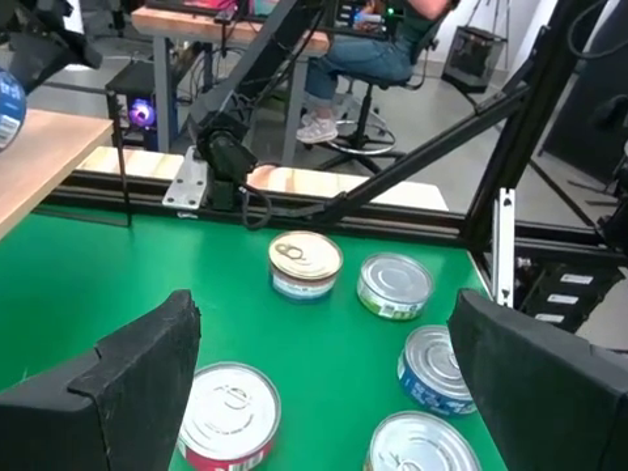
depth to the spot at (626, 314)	73.4 inches.
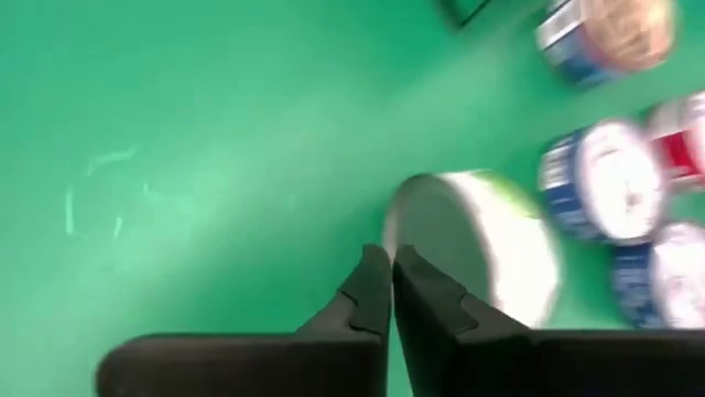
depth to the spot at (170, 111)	7.1 inches.
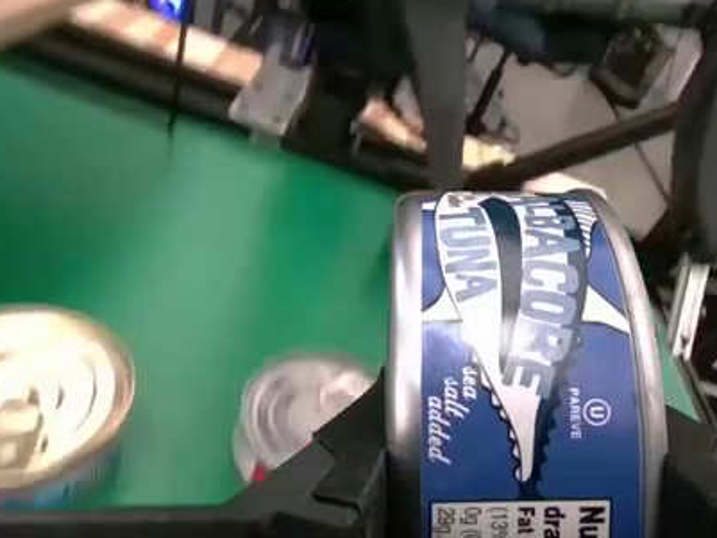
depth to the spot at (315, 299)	16.3 inches.
